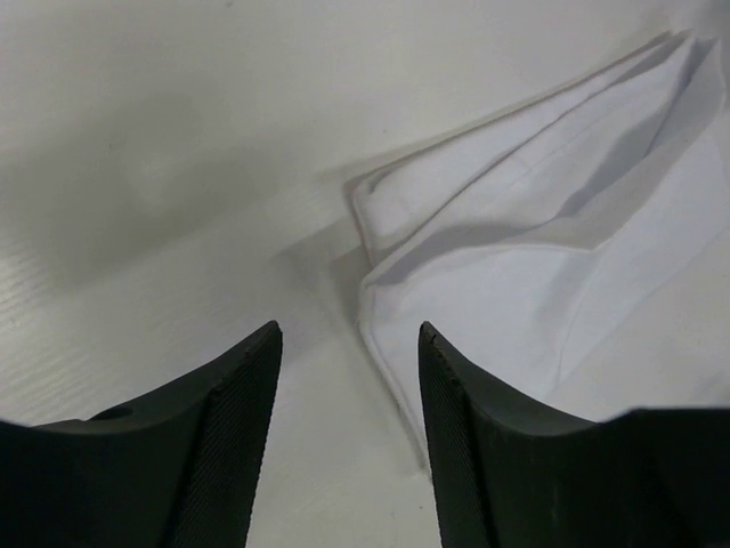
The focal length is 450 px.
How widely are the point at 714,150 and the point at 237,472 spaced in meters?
0.470

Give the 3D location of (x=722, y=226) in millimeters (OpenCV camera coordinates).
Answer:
(345, -50, 427)

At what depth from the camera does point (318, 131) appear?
205 mm

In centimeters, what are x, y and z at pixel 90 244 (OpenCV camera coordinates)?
(-10.4, -1.3, 16.9)

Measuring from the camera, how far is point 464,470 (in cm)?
7.4

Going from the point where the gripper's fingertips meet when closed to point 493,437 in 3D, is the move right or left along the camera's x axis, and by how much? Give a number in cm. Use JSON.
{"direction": "right", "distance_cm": 2.3}

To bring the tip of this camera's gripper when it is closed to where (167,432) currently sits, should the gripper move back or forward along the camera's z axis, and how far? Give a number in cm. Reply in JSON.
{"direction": "back", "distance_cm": 8.5}

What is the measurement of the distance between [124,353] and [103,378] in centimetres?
1.3

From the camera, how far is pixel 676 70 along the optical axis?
0.337 m

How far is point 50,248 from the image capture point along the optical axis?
0.163 meters

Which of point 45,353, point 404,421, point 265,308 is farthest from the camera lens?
point 404,421

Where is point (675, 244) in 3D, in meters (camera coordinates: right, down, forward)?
(0.271, -0.029, 0.387)

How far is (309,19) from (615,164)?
9.59 inches

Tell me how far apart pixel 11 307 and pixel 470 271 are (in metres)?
0.221

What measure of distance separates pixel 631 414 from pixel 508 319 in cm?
27.1

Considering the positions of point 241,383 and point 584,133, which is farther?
point 584,133

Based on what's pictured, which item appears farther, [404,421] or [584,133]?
[584,133]

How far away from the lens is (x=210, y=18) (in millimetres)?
174

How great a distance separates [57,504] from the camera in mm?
46

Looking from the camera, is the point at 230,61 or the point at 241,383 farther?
the point at 230,61

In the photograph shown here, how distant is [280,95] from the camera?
7.61 inches

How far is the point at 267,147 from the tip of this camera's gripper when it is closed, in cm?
9.4

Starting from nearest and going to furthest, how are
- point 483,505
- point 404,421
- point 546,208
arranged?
point 483,505 → point 404,421 → point 546,208

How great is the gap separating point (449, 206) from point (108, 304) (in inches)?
6.88

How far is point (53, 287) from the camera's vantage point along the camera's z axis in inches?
6.52

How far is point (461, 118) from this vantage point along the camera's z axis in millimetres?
244

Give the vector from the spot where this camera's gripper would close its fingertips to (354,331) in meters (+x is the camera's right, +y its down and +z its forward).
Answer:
(0.000, 0.011, 0.088)
